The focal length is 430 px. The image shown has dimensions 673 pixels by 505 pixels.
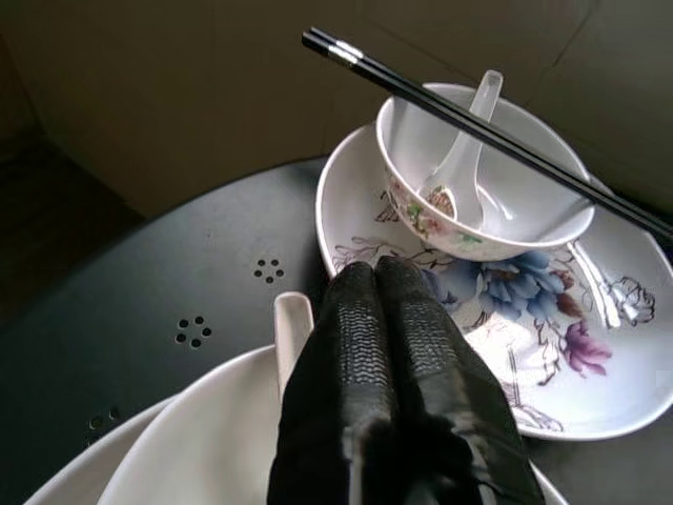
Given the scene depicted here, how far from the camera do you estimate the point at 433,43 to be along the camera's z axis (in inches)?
15.93

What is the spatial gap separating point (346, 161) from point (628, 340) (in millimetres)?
187

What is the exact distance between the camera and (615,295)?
257 millimetres

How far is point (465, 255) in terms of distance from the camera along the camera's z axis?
22.8 cm

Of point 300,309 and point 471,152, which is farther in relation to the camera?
point 471,152

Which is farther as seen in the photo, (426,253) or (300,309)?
(426,253)

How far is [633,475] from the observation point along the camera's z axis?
20.8 centimetres

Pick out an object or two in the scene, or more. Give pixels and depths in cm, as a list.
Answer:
- white spoon handle (291, 332): 13.1 cm

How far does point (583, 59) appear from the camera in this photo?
348 millimetres

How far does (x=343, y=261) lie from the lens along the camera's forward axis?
0.228 meters

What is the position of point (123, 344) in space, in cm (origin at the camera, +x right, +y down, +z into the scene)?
(-9.5, 4.3, 19.0)

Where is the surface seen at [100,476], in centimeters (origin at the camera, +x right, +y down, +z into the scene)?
(-7.2, 6.9, 12.9)

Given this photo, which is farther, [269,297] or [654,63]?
[654,63]

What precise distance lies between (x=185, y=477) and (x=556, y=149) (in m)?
0.266

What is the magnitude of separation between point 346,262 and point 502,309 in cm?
9.3

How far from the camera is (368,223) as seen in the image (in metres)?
0.255

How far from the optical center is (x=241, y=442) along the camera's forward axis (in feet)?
0.469

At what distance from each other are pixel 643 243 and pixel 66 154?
1161mm
